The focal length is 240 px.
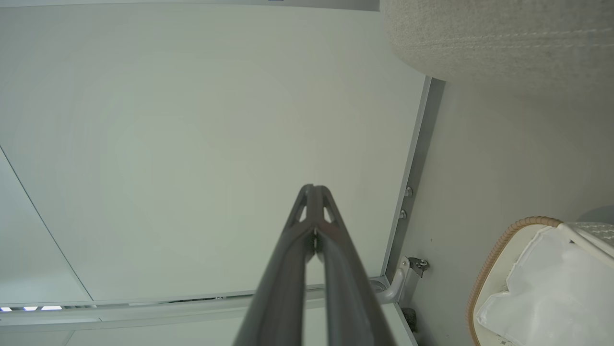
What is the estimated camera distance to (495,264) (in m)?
0.375

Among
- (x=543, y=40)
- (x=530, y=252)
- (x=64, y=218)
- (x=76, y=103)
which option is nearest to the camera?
(x=543, y=40)

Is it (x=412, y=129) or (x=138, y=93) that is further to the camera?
(x=412, y=129)

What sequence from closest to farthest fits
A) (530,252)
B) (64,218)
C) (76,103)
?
(530,252) < (76,103) < (64,218)

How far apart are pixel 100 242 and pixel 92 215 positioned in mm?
111

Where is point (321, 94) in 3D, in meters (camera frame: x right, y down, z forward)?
(0.042, -0.208, 0.630)

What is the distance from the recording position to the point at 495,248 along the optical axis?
0.366 metres

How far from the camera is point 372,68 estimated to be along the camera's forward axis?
24.12 inches

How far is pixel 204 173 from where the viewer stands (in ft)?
2.275

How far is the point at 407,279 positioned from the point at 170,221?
892mm

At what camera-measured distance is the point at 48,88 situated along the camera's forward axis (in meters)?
0.544

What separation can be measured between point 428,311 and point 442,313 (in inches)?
3.18

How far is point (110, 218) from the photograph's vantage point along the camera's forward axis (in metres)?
0.727

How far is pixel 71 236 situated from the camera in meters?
0.740

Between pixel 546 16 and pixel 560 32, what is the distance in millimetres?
13

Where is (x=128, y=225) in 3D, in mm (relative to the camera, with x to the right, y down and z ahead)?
(-570, 169, 745)

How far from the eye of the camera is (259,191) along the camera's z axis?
740 millimetres

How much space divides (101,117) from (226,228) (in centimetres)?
46.8

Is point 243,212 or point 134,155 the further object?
point 243,212

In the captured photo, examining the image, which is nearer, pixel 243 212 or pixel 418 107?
pixel 418 107

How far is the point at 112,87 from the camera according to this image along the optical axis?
1.849 feet

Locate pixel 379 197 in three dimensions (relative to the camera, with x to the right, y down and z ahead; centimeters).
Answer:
(25.2, 8.6, 80.5)

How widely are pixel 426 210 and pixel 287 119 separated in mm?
546
